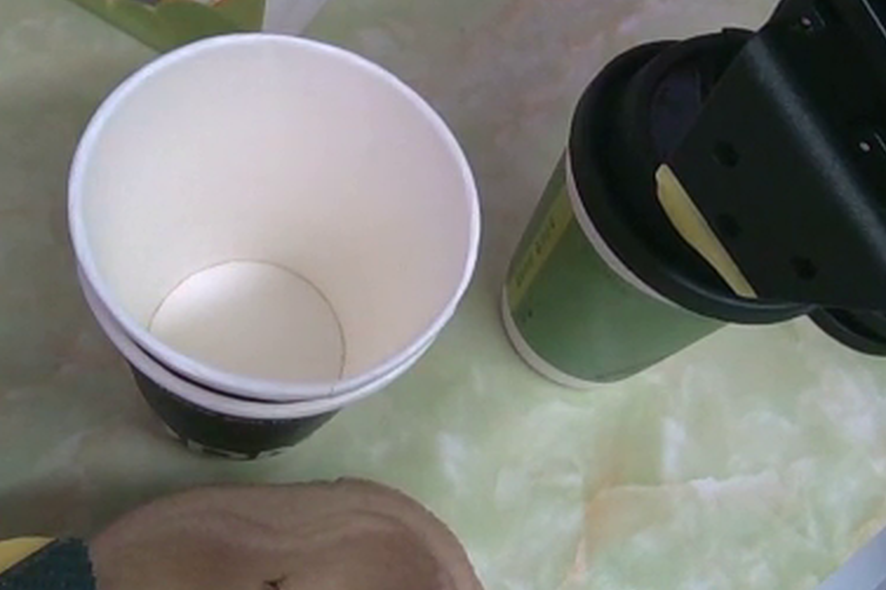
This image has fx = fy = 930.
On which side should I place a label so it sits over the takeout coffee cup near <271, 219>, left or right? Answer: left
Is the green paper cup near <588, 302> lost if only the left half of the frame is kept? Answer: yes
With pixel x growing to the right, is the x of the green paper cup near <588, 302> minus the x of the takeout coffee cup near <271, 219> negative or positive? Answer: positive
